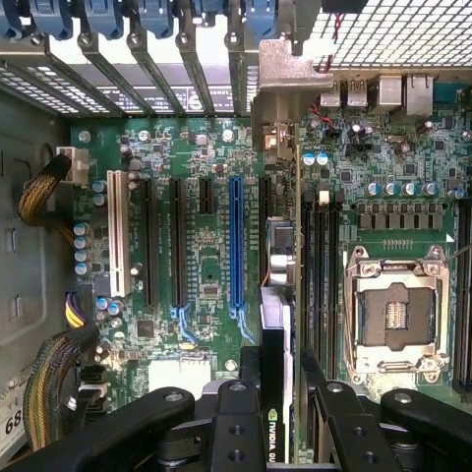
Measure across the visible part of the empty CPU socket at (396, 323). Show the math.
True span: about 8.1 cm
Endpoints: (396, 260), (396, 371)
Apparent span = 371 - 260 = 111 px
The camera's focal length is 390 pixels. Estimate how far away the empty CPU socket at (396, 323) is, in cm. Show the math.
Distance from the camera = focal length * true span / apparent span = 390 * 8.1 / 111 = 28.5 cm
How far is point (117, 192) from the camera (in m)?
0.259
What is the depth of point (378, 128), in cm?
26.9
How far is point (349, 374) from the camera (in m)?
0.283
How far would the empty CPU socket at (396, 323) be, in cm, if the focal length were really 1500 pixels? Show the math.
Distance from the camera = focal length * true span / apparent span = 1500 * 8.1 / 111 = 109.5 cm
